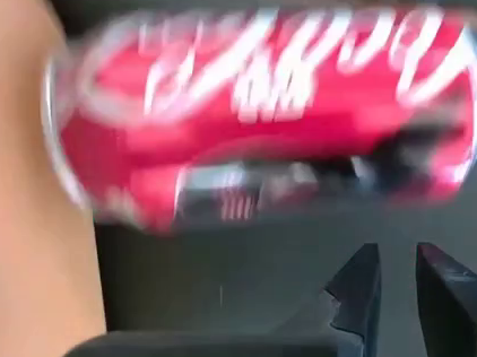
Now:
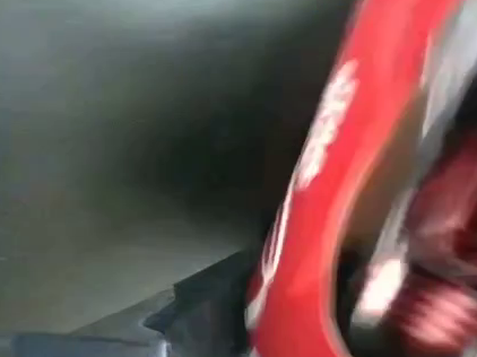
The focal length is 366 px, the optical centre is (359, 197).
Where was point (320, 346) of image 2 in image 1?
out of view
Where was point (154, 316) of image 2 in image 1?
on the gripper
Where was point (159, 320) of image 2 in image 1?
on the gripper
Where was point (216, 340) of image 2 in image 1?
on the gripper
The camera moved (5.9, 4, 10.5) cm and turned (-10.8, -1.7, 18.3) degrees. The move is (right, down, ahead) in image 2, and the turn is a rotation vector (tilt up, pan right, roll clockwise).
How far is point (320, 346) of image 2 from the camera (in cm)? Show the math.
Match in image 1: out of view, so can't triangulate
Depth by eye: about 7.4 cm
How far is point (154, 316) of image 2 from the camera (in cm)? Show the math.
Match in image 1: it moves with the camera, so can't triangulate
Depth by eye: about 6.3 cm
